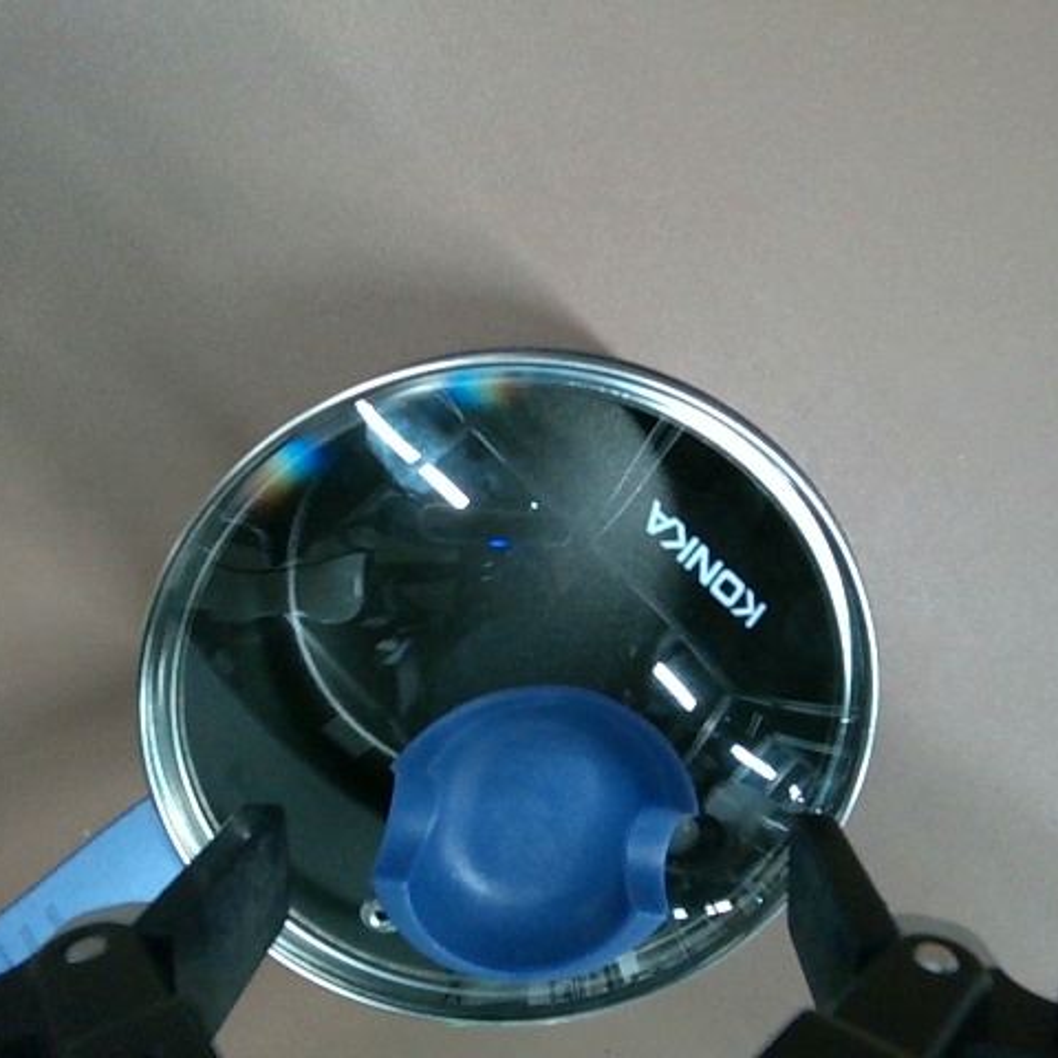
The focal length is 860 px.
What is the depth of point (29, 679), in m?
0.271
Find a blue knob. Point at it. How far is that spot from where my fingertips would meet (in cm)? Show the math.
Where the fingertips would meet: at (539, 861), depth ≈ 16.4 cm
Blue knob: at (532, 827), depth ≈ 15.7 cm
Forward = object depth - fingertip depth = 15.7 - 16.4 = -0.7 cm
Right of the fingertips ≈ -0.1 cm
Down from the fingertips ≈ -0.9 cm
Distance = √(forward² + right² + down²) = √((-0.7)² + (-0.1)² + (-0.9)²) = 1.1 cm
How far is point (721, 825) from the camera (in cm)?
21.7
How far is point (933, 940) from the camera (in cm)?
10.8
